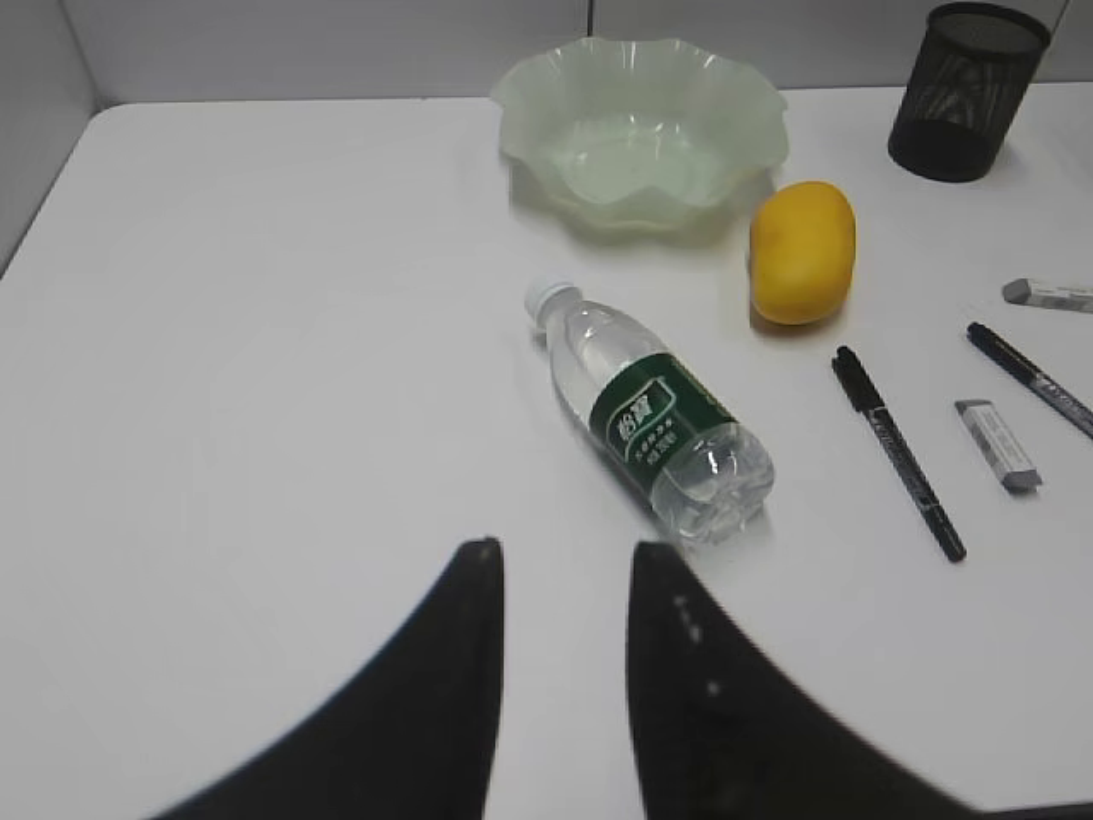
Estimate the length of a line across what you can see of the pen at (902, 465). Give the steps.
Real size ≈ 13.7 cm
Edge pixels: (837, 350), (957, 561)
Size in the image = sqrt((957 - 837)^2 + (561 - 350)^2) = 243 px
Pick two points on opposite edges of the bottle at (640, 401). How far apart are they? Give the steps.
Real size ≈ 5.6 cm
Edge pixels: (596, 438), (683, 367)
Size in the image = sqrt((683 - 596)^2 + (438 - 367)^2) = 112 px
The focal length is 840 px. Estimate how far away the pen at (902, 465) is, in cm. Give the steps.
Distance from the camera = focal length * real size / size in the image = 840 * 13.7 / 243 = 47.4 cm
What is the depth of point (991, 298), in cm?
53.9
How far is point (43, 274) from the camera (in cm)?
53.4
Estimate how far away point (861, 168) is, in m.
0.641
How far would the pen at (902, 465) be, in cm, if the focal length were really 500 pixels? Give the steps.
Distance from the camera = focal length * real size / size in the image = 500 * 13.7 / 243 = 28.2 cm
